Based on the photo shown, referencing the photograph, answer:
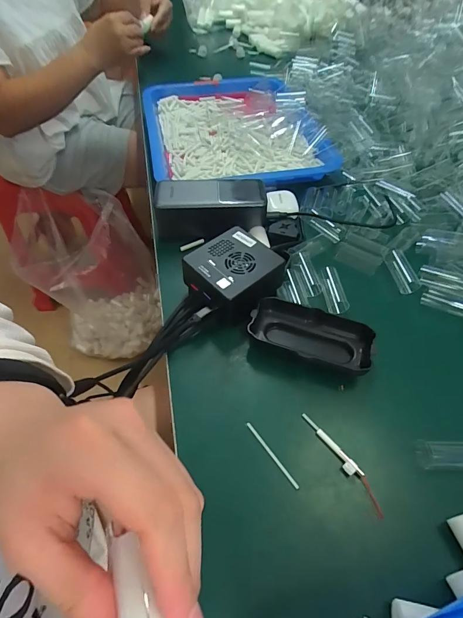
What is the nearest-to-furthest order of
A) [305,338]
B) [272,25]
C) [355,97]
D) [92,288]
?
1. [305,338]
2. [355,97]
3. [272,25]
4. [92,288]

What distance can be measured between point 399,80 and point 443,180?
1.067 ft

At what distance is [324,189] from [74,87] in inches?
22.69

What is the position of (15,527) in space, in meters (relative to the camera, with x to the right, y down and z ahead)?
(-0.081, 0.081, 0.127)

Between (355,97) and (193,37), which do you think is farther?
(193,37)

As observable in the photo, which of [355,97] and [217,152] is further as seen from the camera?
[355,97]

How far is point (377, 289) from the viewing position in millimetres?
382

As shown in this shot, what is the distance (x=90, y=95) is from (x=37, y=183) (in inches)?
10.25

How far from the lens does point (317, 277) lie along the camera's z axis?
37.8 centimetres

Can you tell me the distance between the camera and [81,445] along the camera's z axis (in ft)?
0.40

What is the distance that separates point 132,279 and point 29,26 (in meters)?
0.68

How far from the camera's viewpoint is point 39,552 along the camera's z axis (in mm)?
125

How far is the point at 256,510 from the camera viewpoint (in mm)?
252

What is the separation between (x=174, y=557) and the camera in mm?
115

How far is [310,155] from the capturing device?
1.641 feet

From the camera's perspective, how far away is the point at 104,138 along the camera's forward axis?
2.963 ft

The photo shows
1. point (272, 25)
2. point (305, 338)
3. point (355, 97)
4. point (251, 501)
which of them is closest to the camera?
point (251, 501)

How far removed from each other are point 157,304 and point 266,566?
3.162 ft

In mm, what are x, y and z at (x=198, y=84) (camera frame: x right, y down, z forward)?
(-61, -415, 632)

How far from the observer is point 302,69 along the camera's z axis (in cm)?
67.1

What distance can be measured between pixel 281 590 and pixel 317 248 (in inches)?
12.62

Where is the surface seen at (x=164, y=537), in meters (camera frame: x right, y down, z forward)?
(-0.022, 0.077, 0.114)

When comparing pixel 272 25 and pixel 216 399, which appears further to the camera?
pixel 272 25
